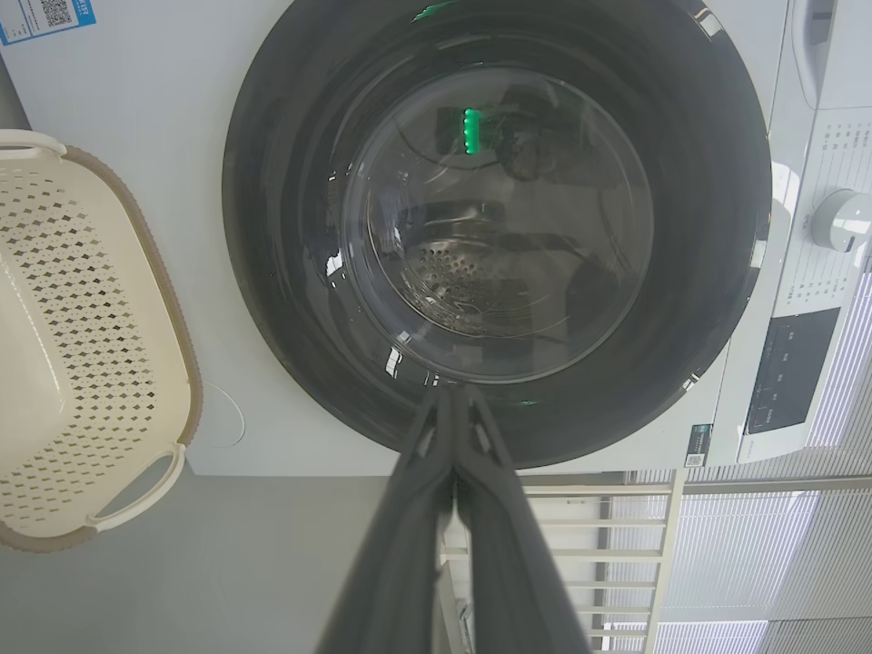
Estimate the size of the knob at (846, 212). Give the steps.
True size ≈ 4.9 cm
Opposite edges: (831, 247), (856, 192)
Size in the image = √((856 - 831)² + (247 - 192)²) = 60 px
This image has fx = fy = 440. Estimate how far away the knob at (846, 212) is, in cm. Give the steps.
Depth = focal length × true size / size in the image = 440 × 4.9 / 60 = 35.9 cm
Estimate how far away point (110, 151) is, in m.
0.39
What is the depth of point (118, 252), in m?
0.39
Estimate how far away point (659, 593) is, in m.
1.37
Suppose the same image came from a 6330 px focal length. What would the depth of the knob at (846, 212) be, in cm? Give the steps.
Depth = focal length × true size / size in the image = 6330 × 4.9 / 60 = 517.0 cm
